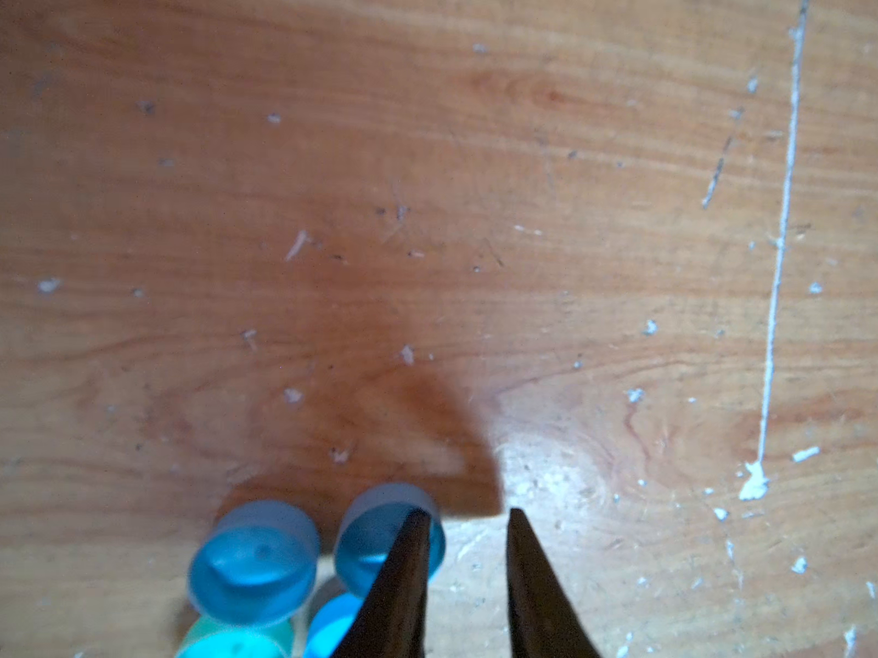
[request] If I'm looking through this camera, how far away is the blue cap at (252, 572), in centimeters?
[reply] 8 centimeters
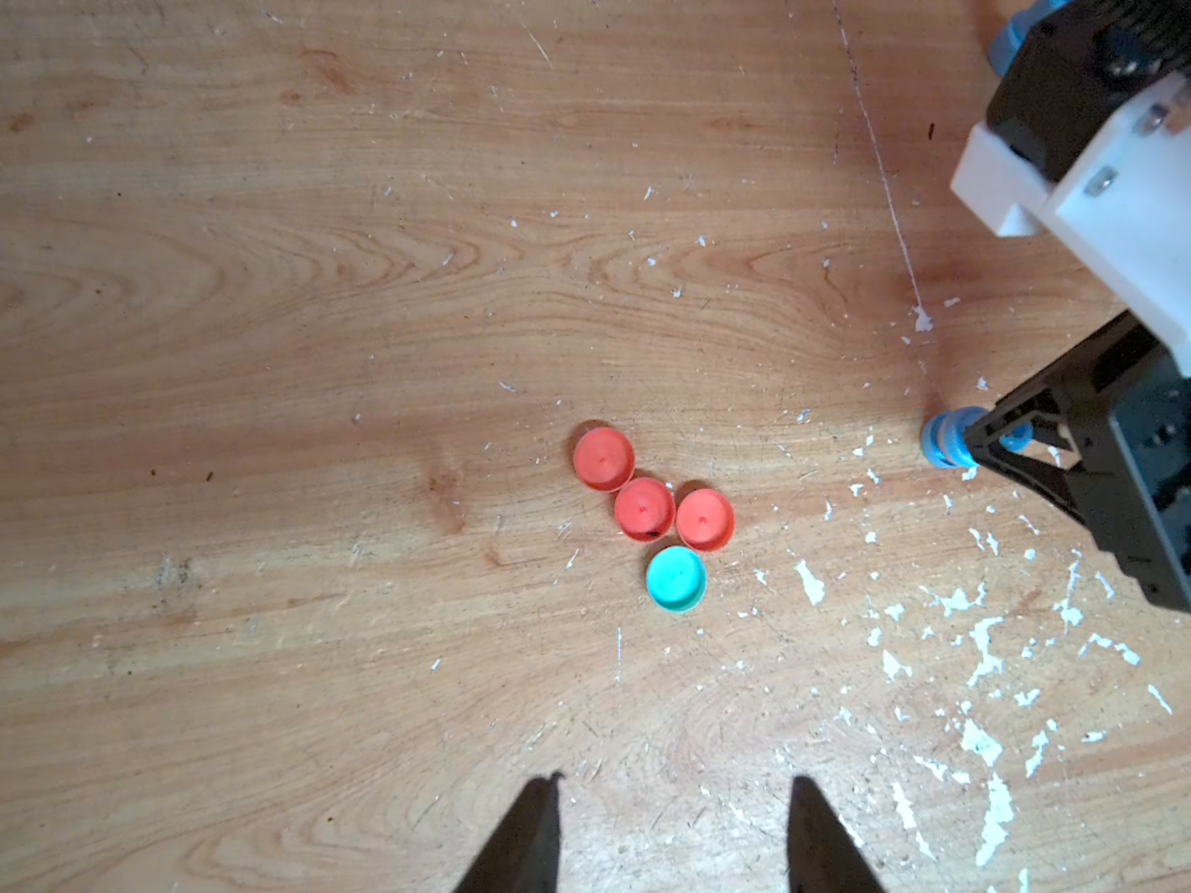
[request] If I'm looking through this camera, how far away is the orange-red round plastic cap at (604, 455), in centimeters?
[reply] 25 centimeters
